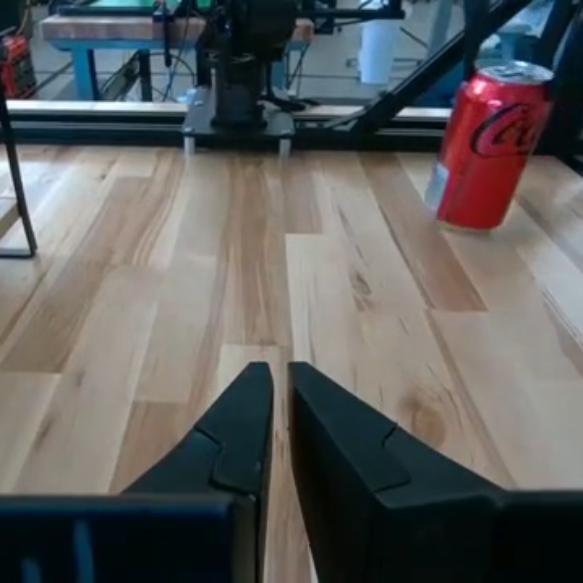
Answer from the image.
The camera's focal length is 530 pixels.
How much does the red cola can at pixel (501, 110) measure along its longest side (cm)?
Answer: Best guess, 12.9 cm.
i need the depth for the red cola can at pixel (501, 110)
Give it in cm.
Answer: It's about 38.0 cm away.
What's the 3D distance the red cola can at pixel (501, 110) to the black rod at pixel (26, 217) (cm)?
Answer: Roughly 35.8 cm.
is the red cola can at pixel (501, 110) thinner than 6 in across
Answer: Yes
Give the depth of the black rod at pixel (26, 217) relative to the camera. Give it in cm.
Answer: Maybe 39.0 cm.
